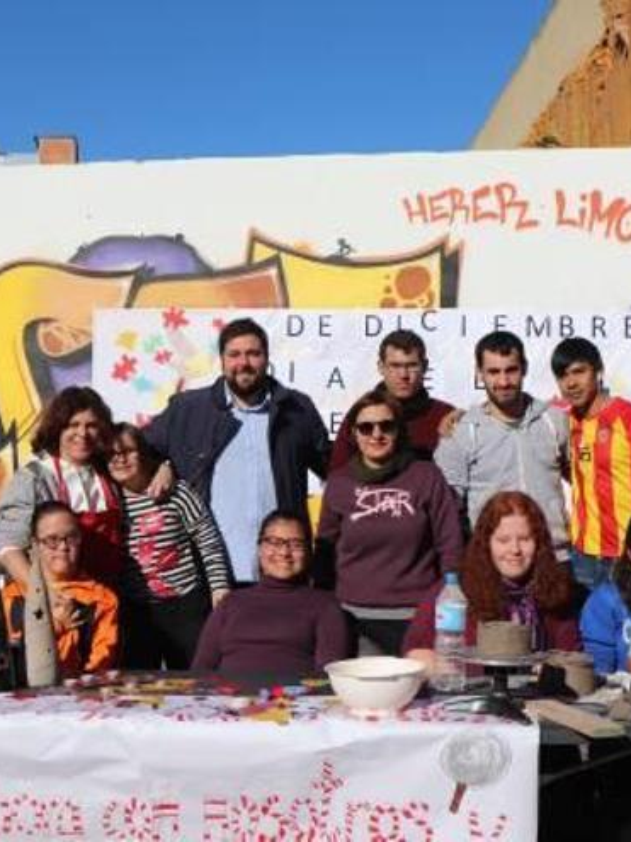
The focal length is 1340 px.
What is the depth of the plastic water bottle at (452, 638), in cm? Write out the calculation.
Edge pixels: (450, 572), (450, 691)
Physical size ≈ 35.9 cm
Apparent size = 691 - 572 = 119 px
Depth = focal length · physical size / apparent size = 1340 · 35.9 / 119 = 404.3 cm
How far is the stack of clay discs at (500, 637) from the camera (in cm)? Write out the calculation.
Edge pixels: (475, 639), (533, 639)
Physical size ≈ 16.0 cm
Apparent size = 533 - 475 = 58 px
Depth = focal length · physical size / apparent size = 1340 · 16.0 / 58 = 369.7 cm
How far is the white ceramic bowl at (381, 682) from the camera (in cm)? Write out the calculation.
Edge pixels: (327, 679), (425, 679)
Physical size ≈ 26.7 cm
Apparent size = 425 - 327 = 98 px
Depth = focal length · physical size / apparent size = 1340 · 26.7 / 98 = 365.1 cm
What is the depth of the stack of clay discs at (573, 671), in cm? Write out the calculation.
Edge pixels: (555, 651), (591, 693)
Physical size ≈ 15.9 cm
Apparent size = √((591 - 555)² + (693 - 651)²) = 55 px
Depth = focal length · physical size / apparent size = 1340 · 15.9 / 55 = 387.4 cm
